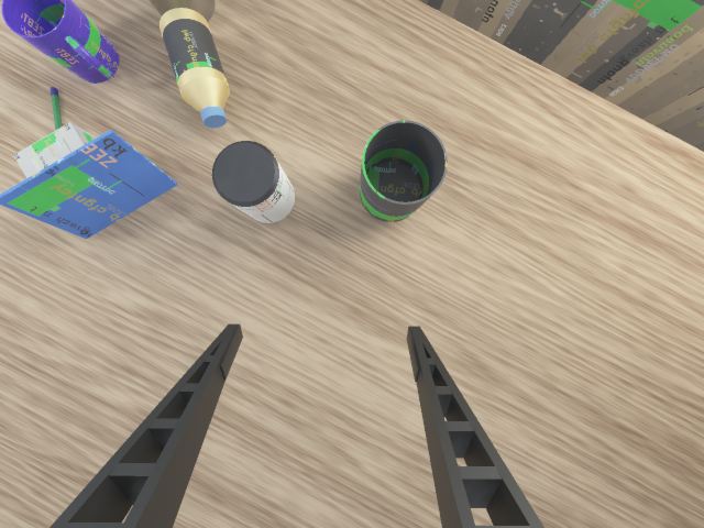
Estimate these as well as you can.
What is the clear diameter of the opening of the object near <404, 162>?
8.8 cm
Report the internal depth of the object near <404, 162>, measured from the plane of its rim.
11.2 cm
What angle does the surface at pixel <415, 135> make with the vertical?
0°
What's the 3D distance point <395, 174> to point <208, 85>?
27.1 cm
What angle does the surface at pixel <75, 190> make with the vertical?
18°
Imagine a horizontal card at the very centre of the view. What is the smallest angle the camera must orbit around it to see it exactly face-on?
3°
